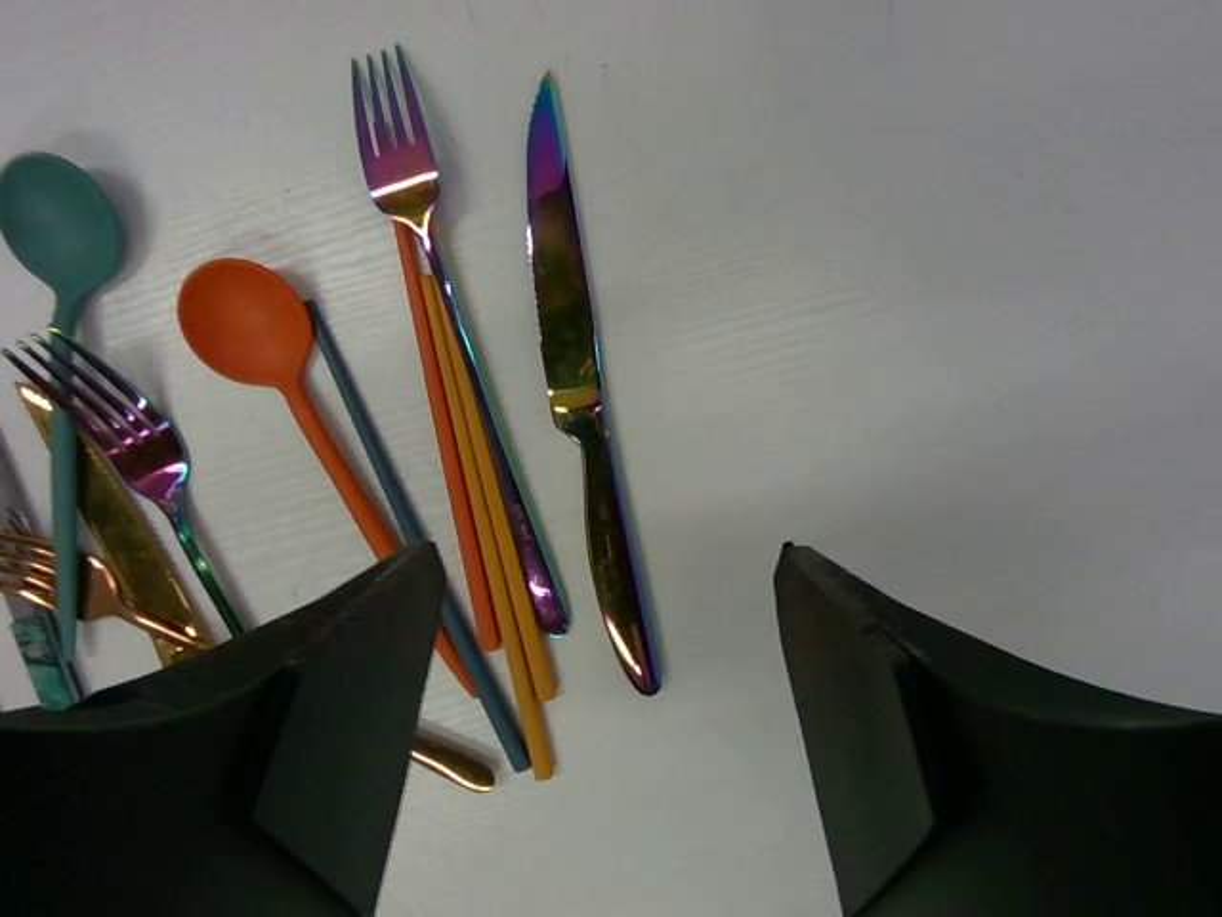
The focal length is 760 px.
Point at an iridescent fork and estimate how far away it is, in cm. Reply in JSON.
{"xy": [146, 449], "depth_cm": 26.6}
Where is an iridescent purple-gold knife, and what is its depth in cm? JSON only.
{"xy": [554, 237], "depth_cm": 25.2}
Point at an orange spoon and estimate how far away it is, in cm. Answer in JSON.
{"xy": [243, 319], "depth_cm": 25.3}
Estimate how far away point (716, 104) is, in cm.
24.9
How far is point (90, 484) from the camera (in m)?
0.269
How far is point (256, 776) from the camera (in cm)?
7.3
